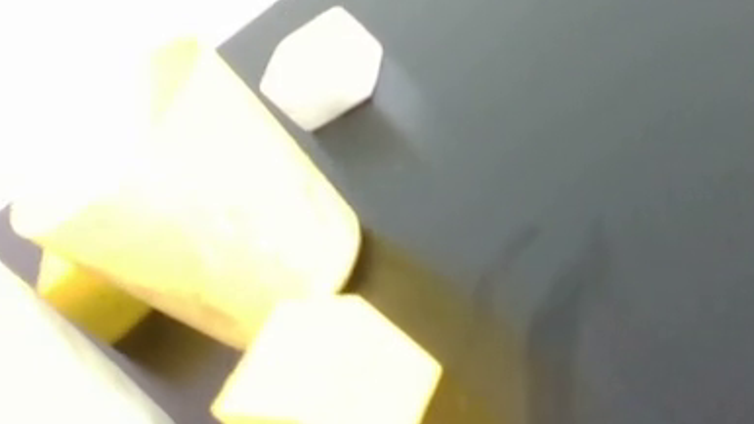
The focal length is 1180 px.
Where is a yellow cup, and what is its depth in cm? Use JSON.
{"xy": [174, 188], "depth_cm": 31.5}
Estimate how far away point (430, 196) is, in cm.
35.6
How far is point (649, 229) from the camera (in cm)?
28.5
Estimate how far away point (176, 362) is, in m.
0.385
